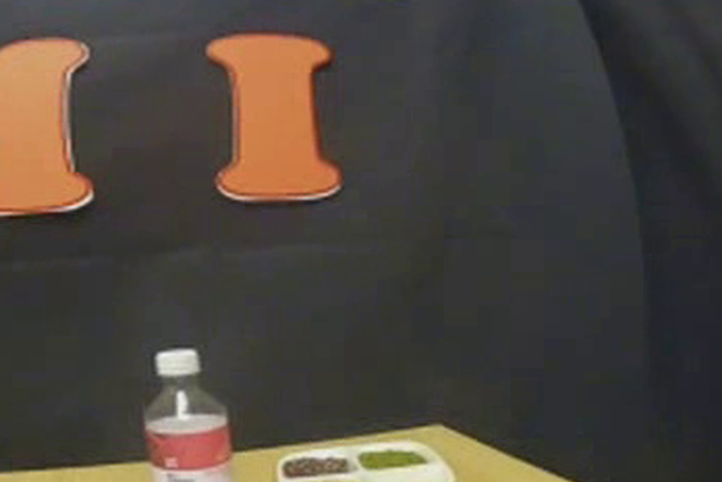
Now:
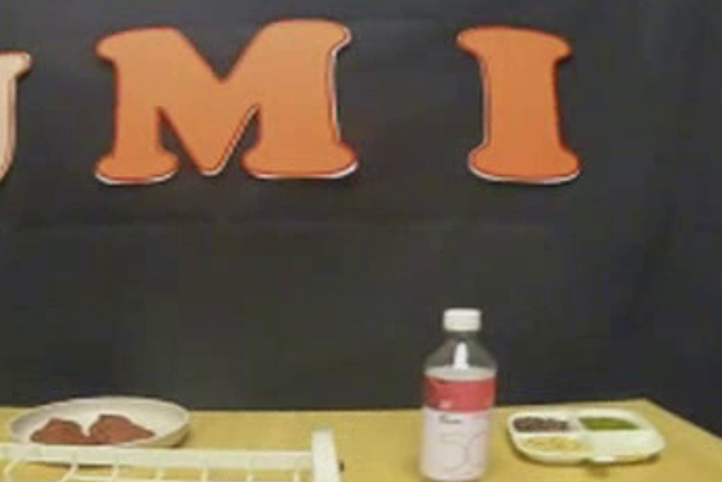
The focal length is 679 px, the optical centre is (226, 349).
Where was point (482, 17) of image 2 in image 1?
[235, 25]
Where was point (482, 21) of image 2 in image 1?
[235, 30]
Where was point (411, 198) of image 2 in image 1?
[157, 226]
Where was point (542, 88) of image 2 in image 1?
[298, 97]
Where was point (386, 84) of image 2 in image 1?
[129, 103]
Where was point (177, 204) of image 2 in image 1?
out of view
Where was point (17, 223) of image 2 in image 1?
out of view
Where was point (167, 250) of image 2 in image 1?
out of view
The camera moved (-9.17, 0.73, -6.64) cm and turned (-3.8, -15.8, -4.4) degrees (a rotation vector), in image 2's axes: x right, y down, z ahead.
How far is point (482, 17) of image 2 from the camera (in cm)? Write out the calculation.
Match in image 1: (235, 25)
Lens distortion: too large to triangulate
Depth ~ 76.8 cm
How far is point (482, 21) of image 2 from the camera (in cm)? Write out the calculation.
Match in image 1: (235, 30)
Lens distortion: too large to triangulate
Depth ~ 76.9 cm
